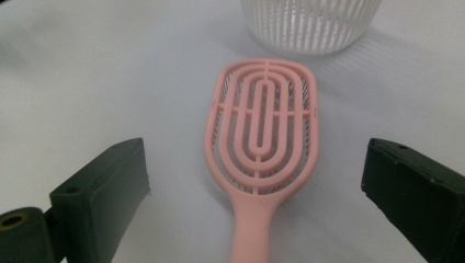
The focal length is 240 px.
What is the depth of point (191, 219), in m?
0.167
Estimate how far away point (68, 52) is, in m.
0.289
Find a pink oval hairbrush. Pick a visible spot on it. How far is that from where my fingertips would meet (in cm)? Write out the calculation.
Where the fingertips would meet: at (250, 145), depth ≈ 11.2 cm
Pink oval hairbrush: at (262, 132), depth ≈ 16.3 cm
Ahead = object depth - fingertip depth = 16.3 - 11.2 = 5.1 cm
Right of the fingertips ≈ 1.2 cm
Down from the fingertips ≈ -0.6 cm
Total distance = √(ahead² + right² + down²) = √(5.1² + 1.2² + (-0.6)²) = 5.3 cm
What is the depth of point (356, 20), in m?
0.191
